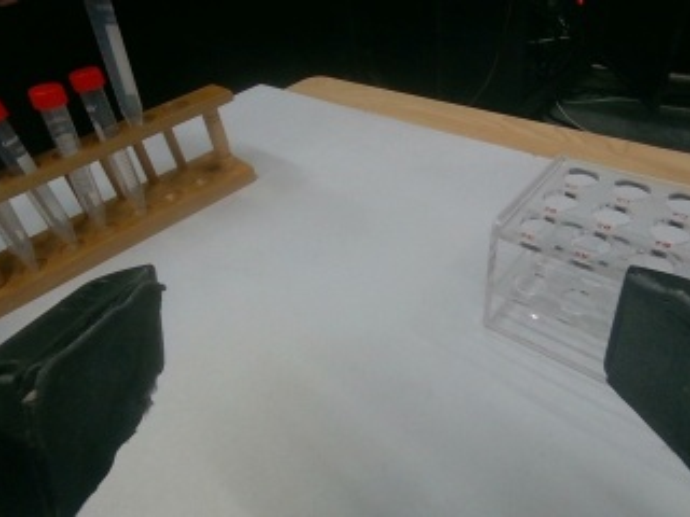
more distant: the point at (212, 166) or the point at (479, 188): The point at (212, 166).
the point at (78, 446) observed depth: 6.3 cm.
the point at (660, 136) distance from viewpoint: 156.5 cm.
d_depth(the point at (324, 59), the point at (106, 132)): 125.0 cm.
